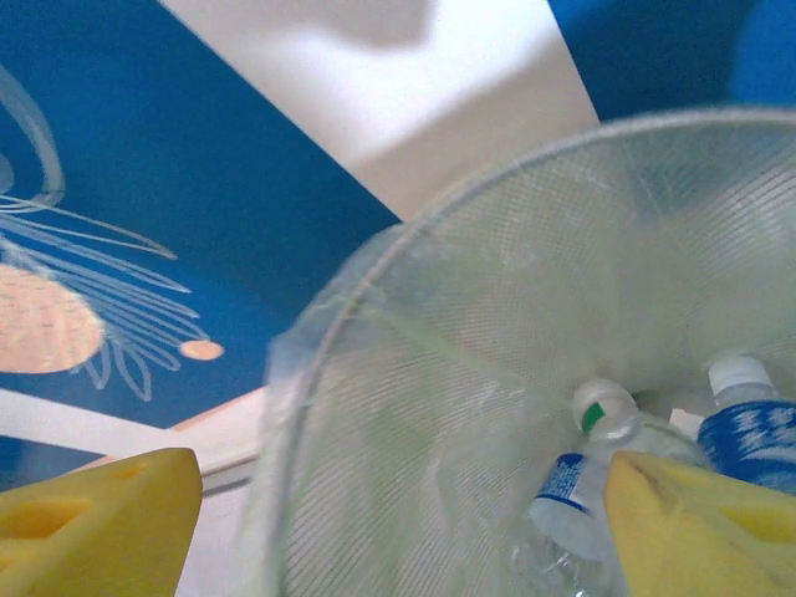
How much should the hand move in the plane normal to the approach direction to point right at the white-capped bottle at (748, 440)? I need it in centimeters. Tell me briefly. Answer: It's 17.3 cm right and 10.0 cm down.
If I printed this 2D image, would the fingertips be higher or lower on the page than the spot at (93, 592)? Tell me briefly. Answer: The fingertips are higher in the 2D image.
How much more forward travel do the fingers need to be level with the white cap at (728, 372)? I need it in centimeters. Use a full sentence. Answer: The forward distance from the fingertips along the tool axis to the white cap at (728, 372) is 16.4 cm.
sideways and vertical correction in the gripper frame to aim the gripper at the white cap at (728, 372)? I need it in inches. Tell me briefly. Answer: The gripper should go 7.5 in right and 3.6 in down.
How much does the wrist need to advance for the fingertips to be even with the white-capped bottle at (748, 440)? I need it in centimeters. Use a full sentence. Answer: In the gripper's forward direction, the gap from the tips to the white-capped bottle at (748, 440) measures 11.6 cm.
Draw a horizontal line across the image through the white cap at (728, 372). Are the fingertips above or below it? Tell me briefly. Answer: In the image, the fingertips are below the white cap at (728, 372).
